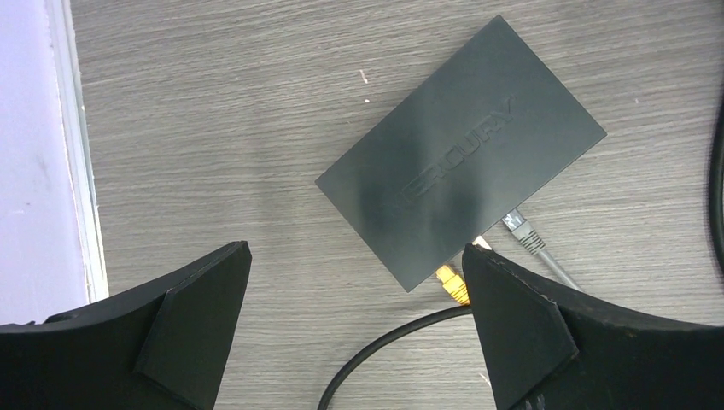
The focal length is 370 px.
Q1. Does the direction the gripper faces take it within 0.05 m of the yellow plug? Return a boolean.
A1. false

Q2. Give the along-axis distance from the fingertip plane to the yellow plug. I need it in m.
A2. ~0.039 m

